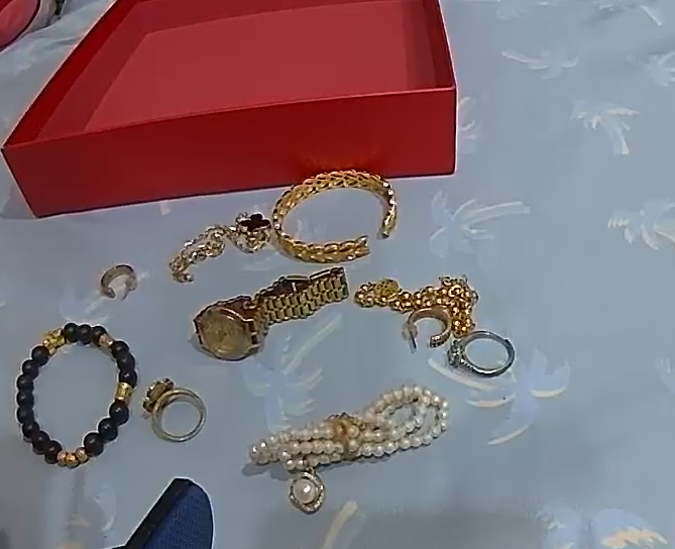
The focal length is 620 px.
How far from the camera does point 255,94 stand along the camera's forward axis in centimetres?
38.6

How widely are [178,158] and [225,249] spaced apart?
0.184ft

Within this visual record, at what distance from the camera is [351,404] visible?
222 mm

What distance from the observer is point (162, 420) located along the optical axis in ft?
0.746

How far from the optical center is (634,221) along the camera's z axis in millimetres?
270

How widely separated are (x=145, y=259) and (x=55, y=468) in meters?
0.111

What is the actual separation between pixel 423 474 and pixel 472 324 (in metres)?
0.067

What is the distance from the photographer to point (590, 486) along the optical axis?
18.4 centimetres

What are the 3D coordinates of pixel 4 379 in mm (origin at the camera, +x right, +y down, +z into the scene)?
(-153, 44, 253)

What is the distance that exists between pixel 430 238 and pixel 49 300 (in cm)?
18.5

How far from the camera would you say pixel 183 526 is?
0.103m

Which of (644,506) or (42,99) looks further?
(42,99)

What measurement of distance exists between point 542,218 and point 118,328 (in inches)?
7.80

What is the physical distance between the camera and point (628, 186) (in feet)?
0.944

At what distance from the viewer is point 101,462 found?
218 mm

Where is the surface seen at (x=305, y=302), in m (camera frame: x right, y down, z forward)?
(-0.013, 0.011, 0.252)

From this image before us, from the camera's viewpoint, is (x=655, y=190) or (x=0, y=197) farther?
(x=0, y=197)

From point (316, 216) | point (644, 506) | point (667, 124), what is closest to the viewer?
point (644, 506)

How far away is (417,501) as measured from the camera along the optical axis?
0.193m

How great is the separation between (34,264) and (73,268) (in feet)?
0.093

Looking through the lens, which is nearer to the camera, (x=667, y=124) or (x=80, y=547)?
(x=80, y=547)

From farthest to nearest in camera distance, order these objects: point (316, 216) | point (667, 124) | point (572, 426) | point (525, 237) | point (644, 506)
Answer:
point (667, 124)
point (316, 216)
point (525, 237)
point (572, 426)
point (644, 506)

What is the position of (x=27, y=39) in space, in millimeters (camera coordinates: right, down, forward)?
(-311, -229, 530)
